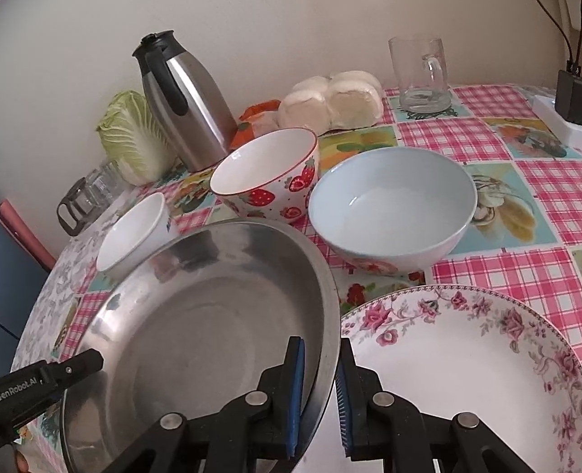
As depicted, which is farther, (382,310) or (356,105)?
(356,105)

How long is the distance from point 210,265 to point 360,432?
0.576ft

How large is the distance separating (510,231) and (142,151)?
591mm

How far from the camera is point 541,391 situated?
3.35 inches

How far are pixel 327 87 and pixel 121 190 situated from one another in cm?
53.3

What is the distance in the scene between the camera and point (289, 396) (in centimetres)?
7.4

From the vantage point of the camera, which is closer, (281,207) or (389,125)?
(281,207)

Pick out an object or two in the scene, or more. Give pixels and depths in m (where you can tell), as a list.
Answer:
- flowered plate (468, 382): 0.114 m
- glass mug (424, 74)
- black plug (572, 95)

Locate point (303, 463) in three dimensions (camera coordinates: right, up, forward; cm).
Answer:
(0.4, -12.2, 11.4)

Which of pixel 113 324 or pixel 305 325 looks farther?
pixel 113 324

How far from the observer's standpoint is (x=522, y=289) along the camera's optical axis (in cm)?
13.8

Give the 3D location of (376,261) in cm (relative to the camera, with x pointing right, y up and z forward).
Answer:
(4.6, -1.3, 14.4)

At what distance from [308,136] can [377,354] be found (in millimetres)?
208

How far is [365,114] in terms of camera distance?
0.346 metres

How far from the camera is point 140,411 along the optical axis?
0.147m

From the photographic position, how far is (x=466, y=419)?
52 mm

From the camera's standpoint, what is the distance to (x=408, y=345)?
143mm

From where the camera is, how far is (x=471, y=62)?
392 mm
